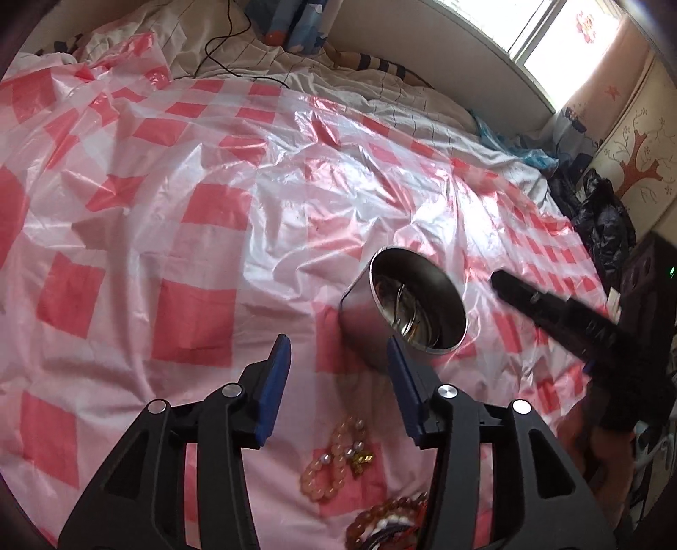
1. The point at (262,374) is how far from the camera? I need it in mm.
86
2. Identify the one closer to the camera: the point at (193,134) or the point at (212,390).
point at (212,390)
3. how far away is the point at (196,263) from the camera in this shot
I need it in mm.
170
